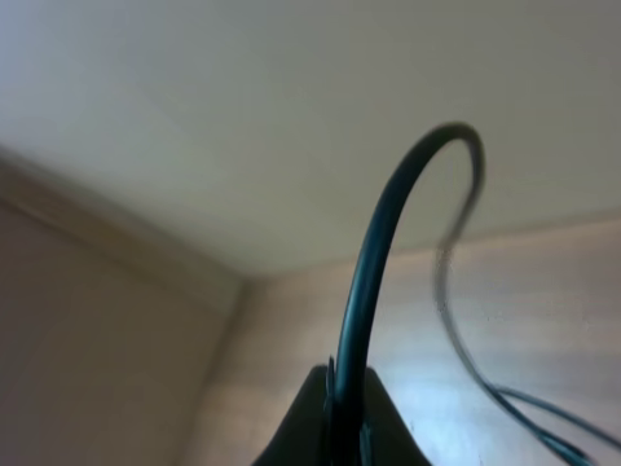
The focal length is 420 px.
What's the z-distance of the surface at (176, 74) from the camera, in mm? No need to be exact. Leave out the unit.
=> 542
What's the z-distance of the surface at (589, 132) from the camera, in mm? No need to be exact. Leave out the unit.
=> 419
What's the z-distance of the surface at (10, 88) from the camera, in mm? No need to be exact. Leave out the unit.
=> 686
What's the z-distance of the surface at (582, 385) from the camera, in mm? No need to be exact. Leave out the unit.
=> 440
